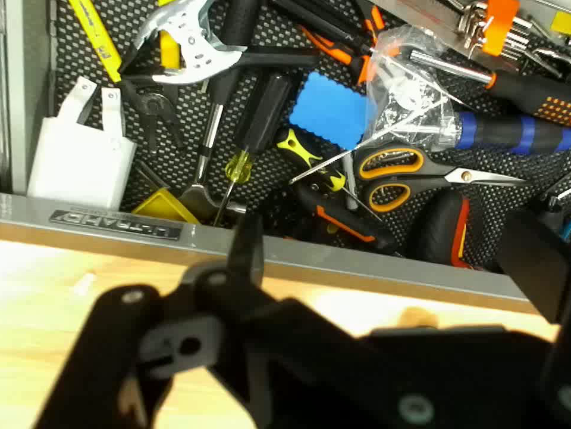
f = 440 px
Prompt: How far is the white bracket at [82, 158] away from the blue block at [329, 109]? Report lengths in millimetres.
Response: 214 millimetres

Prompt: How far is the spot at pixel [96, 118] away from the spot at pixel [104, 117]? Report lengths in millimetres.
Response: 19 millimetres

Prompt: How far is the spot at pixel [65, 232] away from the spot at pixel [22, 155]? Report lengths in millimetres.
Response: 73 millimetres

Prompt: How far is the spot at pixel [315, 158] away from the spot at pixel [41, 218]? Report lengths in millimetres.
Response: 238 millimetres

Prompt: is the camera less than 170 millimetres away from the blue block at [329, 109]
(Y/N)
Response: N

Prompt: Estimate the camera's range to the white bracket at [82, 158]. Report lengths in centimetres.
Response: 37.3 centimetres

